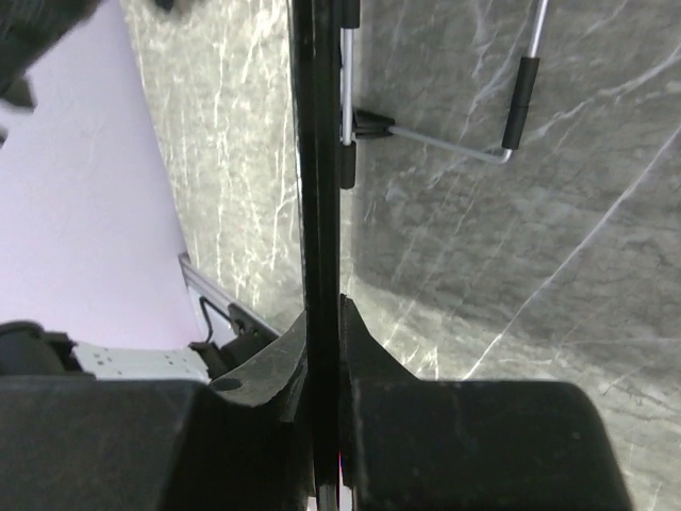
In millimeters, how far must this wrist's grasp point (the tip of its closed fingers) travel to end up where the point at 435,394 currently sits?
118

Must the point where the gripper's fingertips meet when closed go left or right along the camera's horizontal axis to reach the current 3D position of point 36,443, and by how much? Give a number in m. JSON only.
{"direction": "left", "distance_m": 0.017}

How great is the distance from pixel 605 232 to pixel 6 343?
47.4 centimetres

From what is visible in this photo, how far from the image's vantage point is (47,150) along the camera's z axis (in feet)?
2.092

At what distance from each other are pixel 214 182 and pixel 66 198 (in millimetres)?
277

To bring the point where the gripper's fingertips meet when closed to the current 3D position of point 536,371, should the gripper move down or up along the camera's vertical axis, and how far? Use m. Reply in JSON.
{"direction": "down", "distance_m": 0.073}

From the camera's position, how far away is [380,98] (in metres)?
0.329

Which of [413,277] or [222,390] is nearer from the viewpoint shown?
[222,390]

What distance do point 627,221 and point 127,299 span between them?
0.837m

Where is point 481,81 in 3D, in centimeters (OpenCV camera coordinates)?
(8.5, -11.0, 26.5)

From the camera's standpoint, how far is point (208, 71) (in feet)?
1.649

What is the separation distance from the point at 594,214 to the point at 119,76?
0.715m

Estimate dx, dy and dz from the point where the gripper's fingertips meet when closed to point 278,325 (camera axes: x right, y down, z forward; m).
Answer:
(-0.103, 0.092, 0.492)

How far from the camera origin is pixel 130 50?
0.663 metres

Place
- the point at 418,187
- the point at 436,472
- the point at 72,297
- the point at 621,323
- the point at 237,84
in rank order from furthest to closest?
1. the point at 72,297
2. the point at 237,84
3. the point at 418,187
4. the point at 621,323
5. the point at 436,472

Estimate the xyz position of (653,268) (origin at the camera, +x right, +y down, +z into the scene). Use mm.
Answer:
(174, 9, 235)

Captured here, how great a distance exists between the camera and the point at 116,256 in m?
0.770

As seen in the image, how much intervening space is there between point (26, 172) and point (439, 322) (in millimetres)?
654

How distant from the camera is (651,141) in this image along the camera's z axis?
0.698 ft

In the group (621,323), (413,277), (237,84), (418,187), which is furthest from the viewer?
(237,84)

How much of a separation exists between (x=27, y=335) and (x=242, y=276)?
1.057 feet

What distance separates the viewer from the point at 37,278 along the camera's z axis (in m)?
0.693

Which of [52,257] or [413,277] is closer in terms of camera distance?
[413,277]

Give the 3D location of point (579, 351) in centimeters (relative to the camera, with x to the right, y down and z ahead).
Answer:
(16.1, 6.9, 28.9)

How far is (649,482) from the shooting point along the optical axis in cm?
28.9

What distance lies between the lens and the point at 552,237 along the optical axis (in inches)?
10.67

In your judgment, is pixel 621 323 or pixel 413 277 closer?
pixel 621 323
